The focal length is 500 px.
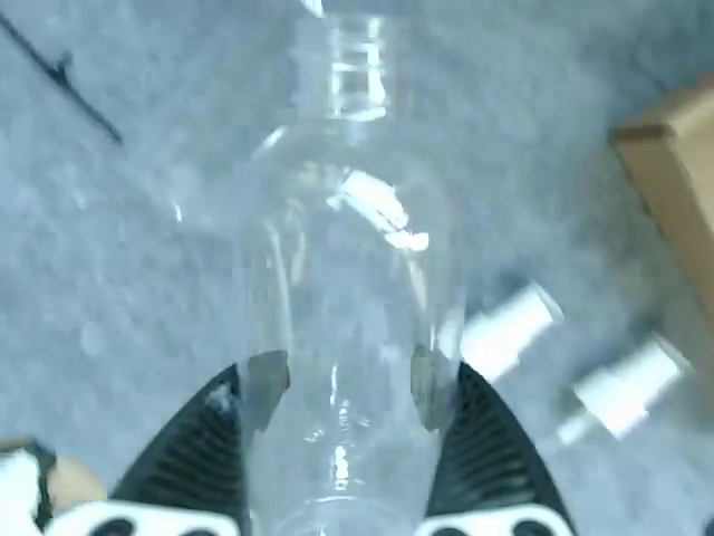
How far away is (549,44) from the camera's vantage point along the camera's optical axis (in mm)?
186

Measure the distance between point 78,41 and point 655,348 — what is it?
0.839ft

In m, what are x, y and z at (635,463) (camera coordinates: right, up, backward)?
(0.118, -0.086, -0.223)

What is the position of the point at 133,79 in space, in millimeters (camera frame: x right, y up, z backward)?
(-92, 74, -197)

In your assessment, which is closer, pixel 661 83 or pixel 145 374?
pixel 661 83

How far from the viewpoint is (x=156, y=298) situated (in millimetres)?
217

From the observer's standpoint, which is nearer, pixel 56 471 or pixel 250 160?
pixel 250 160

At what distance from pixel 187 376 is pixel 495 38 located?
18.8cm

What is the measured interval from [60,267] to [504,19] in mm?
205

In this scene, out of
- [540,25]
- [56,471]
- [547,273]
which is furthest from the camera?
[56,471]

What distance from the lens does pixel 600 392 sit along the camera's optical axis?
0.20 metres

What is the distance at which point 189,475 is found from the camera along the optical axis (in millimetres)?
82

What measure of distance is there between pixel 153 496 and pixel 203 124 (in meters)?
0.16

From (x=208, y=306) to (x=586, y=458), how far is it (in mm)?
179

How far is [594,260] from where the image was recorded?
20.4cm

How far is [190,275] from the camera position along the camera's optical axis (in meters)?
0.21

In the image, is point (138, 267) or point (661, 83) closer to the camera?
point (661, 83)

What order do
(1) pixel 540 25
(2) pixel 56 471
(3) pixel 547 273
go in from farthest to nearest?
(2) pixel 56 471 > (3) pixel 547 273 > (1) pixel 540 25

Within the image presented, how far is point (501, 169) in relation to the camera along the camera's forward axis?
19.7cm

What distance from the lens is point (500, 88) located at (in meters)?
0.19

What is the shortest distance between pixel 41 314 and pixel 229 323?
0.272ft

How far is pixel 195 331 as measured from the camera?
219 millimetres

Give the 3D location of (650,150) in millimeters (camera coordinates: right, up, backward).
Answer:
(95, 40, -170)
